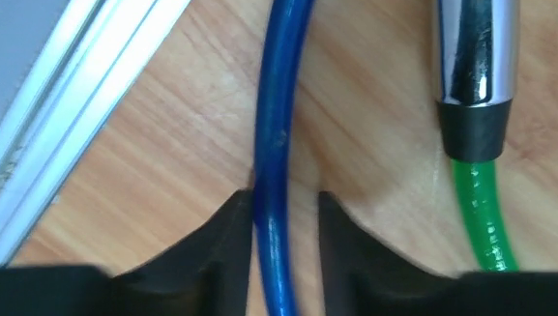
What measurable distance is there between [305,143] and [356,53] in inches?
1.38

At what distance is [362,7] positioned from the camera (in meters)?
0.124

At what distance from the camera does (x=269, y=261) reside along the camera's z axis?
5.99 inches

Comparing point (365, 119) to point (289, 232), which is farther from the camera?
point (289, 232)

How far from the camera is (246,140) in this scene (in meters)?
0.148

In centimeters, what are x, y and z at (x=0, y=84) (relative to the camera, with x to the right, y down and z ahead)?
(-10.2, -2.7, 15.2)

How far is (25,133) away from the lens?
16.3 centimetres

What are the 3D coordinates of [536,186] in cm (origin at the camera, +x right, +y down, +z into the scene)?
(8.6, 0.9, 13.7)

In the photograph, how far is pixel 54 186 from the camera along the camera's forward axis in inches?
6.75

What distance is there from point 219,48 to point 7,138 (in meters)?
0.096

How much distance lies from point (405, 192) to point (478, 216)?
2.5cm

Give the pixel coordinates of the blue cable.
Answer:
(294,7)

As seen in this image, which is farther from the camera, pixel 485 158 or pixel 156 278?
pixel 485 158

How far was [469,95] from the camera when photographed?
10.9 cm

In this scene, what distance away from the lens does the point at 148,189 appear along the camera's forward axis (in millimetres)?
164

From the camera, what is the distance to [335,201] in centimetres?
12.9

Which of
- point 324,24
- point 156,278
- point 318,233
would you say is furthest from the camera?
point 324,24

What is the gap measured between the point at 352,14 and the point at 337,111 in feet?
0.102
